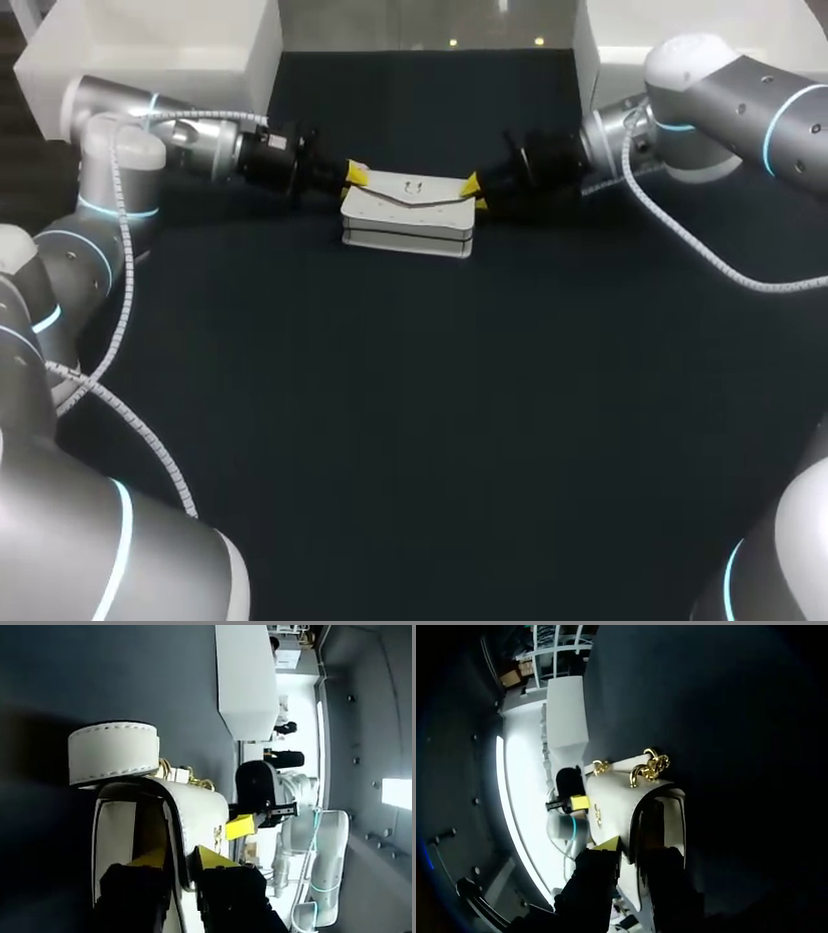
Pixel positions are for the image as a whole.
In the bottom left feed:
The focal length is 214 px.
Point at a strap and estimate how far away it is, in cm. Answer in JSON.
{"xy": [114, 750], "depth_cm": 8.2}
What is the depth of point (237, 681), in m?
0.485
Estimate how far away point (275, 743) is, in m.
4.673
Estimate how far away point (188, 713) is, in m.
0.292
